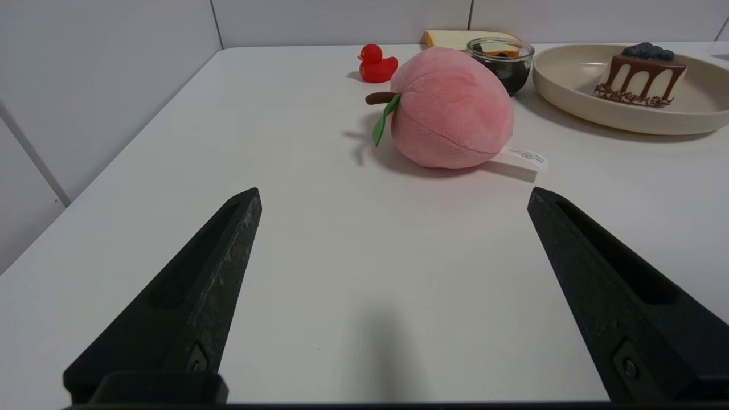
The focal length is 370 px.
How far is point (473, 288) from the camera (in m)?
0.231
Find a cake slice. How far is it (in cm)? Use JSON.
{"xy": [644, 73], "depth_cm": 38.5}
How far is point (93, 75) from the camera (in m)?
0.330
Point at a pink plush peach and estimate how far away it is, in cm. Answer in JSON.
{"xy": [451, 127], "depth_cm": 28.1}
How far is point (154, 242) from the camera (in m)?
0.266
